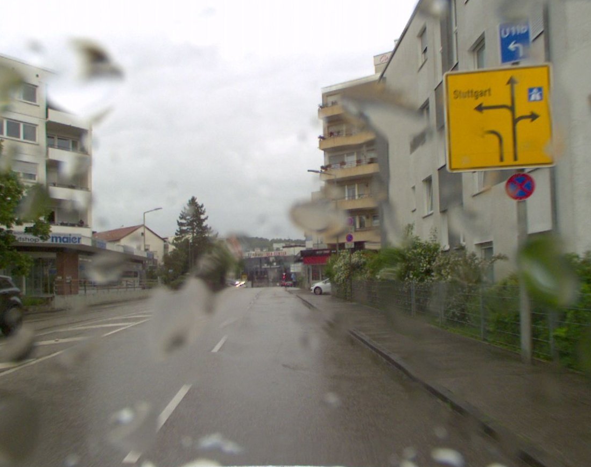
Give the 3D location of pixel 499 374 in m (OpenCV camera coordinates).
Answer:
(2.77, 1.94, 7.40)

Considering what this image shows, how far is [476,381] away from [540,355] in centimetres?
171

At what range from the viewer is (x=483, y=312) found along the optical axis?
10.4 m

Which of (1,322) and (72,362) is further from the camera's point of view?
(1,322)

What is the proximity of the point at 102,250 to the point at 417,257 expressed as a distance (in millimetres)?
27587

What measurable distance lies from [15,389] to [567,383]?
23.2ft

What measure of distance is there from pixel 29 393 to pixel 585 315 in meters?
7.40

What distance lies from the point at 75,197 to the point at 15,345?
2922 centimetres

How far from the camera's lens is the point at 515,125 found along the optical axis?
319 inches

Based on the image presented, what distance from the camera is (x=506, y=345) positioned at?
30.7 ft

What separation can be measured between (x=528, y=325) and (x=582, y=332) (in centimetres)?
129

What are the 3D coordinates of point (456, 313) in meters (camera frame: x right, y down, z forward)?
(3.92, 2.00, 13.31)

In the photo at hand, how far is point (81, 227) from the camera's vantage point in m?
37.7

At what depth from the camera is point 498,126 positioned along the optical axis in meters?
8.10

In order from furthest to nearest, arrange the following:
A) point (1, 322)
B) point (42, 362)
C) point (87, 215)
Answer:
point (87, 215)
point (1, 322)
point (42, 362)

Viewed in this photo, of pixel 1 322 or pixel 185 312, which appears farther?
pixel 185 312

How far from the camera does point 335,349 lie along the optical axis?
33.9 feet

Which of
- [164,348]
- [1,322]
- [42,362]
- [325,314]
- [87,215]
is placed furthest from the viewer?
[87,215]

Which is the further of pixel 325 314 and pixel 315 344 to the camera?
pixel 325 314

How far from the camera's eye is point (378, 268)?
69.8 ft

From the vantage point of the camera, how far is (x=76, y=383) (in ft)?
22.7

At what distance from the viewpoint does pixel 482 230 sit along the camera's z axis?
50.9 ft

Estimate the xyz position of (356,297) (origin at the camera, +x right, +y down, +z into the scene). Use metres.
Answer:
(2.79, 3.11, 25.51)
